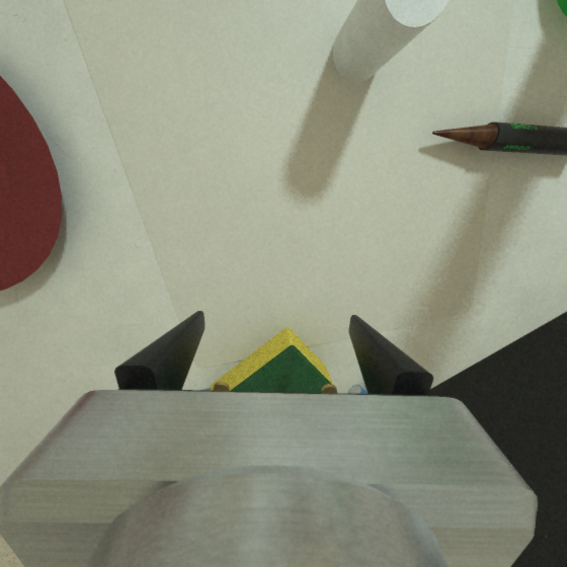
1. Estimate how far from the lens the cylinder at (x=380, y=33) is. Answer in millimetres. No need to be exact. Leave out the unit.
126
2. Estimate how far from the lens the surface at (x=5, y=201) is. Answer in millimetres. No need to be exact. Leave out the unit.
178
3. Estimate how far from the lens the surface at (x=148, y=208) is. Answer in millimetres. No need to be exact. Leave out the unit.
193
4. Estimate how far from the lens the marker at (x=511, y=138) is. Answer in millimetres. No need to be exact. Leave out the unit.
188
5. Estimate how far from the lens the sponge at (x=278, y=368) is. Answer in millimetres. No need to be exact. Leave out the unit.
216
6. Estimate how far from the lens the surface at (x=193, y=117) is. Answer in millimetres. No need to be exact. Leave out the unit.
176
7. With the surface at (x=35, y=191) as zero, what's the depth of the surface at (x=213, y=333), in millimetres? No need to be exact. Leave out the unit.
66
